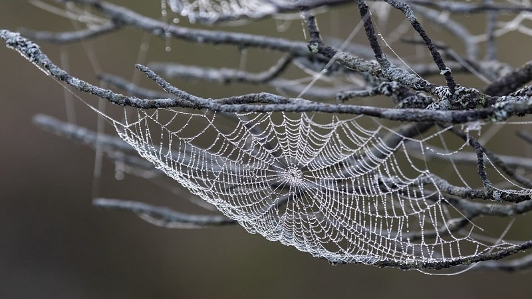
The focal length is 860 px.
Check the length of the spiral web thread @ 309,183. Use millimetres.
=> I'd guess 240 millimetres.
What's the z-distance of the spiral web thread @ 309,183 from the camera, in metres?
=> Close to 0.494 metres.
